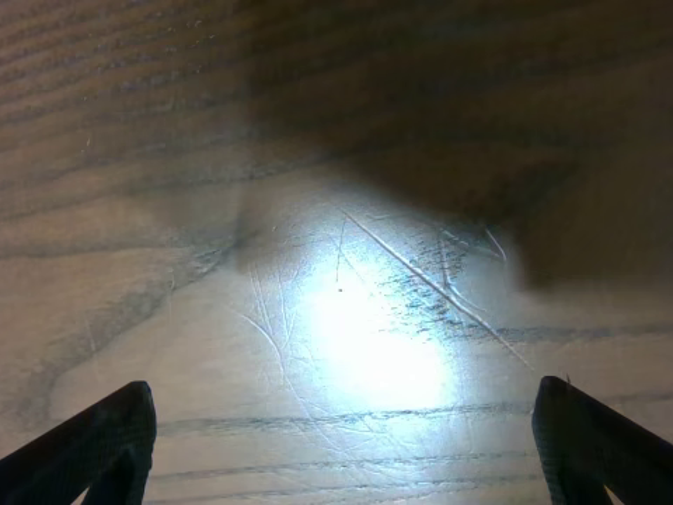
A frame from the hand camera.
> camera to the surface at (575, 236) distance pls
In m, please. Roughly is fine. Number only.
0.11
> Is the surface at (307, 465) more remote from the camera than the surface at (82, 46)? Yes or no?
Yes.
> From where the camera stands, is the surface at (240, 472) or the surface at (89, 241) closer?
surface at (89, 241)
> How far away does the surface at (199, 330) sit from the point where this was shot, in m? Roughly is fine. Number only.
0.13
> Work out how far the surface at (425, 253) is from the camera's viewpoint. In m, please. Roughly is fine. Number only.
0.12
